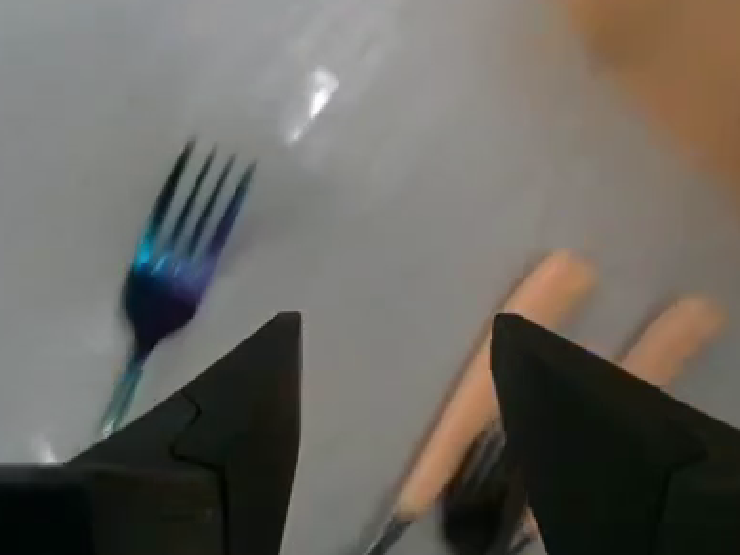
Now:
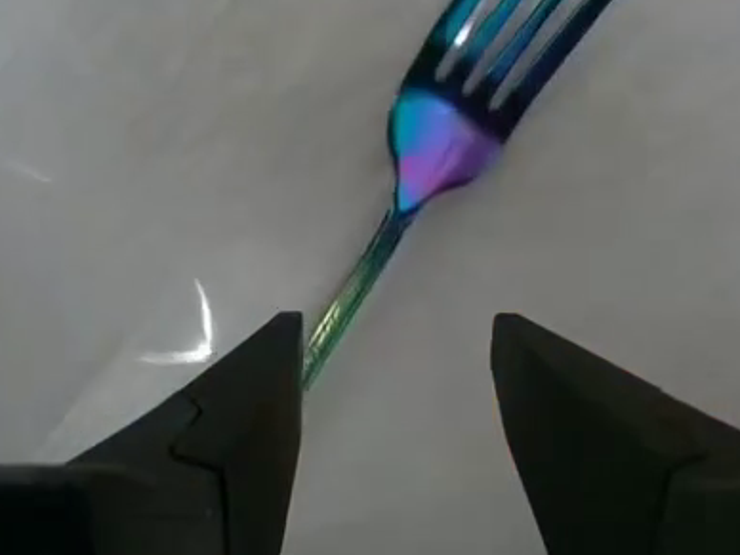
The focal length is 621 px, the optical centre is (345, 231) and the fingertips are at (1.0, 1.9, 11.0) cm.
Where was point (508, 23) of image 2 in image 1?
[180, 240]
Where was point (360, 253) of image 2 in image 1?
[119, 382]
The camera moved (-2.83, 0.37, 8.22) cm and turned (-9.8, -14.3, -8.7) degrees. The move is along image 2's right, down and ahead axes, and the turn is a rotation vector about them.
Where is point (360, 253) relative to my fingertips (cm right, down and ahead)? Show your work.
In image 1: (119, 382)
Lens distortion: small
Without the rotation = (119, 382) rotated by (9.8, 14.3, 8.7) degrees = (275, 246)
Shift in x = 275 - 360 = -85 px
Pixels from centre = 275 - 345 = -70 px
Depth = (focal length * move right - pixels from centre * move ahead) / shift = (621 * (-2.83) - (-70) * 8.22) / (-85) = (-1757.43 - (-575.4)) / (-85) = -1182.03 / (-85) = 13.9 cm
Right of the camera = (x - centre x) * depth / focal length = (360 - 345) * 13.9 / 621 = 0.3 cm
Down from the camera = (y - centre y) * depth / focal length = (253 - 231) * 13.9 / 621 = 0.5 cm
From the fingertips = (right, down, depth) - fingertips = (0.3, 0.5, 13.9) - (1.0, 1.9, 11.0) = (-0.7, -1.4, 2.9) cm
Between the fingers? no
